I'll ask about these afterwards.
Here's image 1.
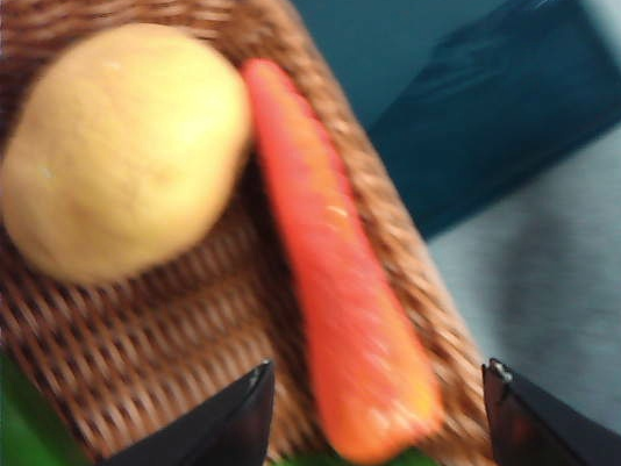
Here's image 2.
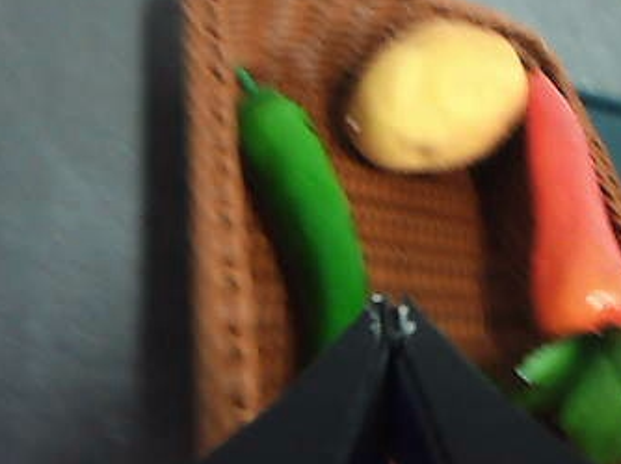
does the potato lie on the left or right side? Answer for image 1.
left
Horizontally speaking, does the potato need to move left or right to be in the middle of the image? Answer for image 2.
left
